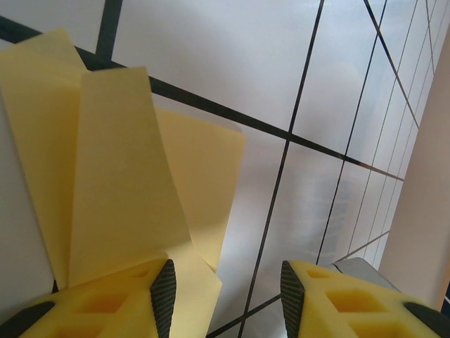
Q: Which way must you shift to be aligned with the folded yellow sheet located at (x=119, y=176): left or right?
A: left
Q: wrist view, how much up or down to line the jaws with the folded yellow sheet located at (x=119, y=176)?
A: 38 mm up
